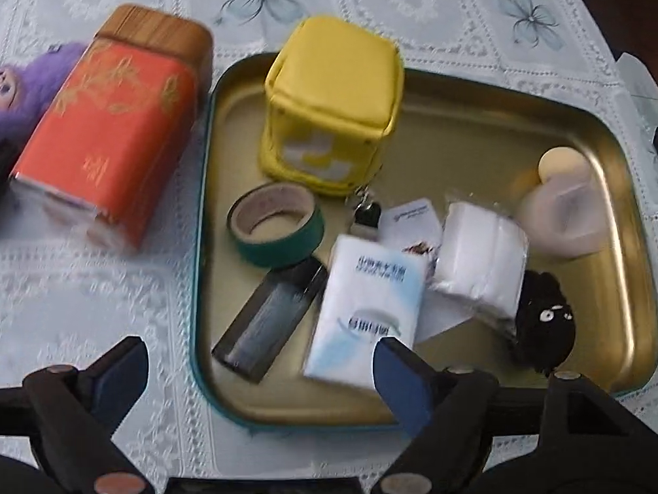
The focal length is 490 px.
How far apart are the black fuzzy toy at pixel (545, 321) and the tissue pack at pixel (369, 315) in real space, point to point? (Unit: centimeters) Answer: 10.7
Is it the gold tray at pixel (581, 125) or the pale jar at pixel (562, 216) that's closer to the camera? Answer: pale jar
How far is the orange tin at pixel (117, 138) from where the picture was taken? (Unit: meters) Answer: 0.215
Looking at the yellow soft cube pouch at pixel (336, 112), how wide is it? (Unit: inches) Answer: 2.6
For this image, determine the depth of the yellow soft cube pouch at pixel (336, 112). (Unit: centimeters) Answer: 22.1
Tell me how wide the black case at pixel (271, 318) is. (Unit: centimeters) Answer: 2.8
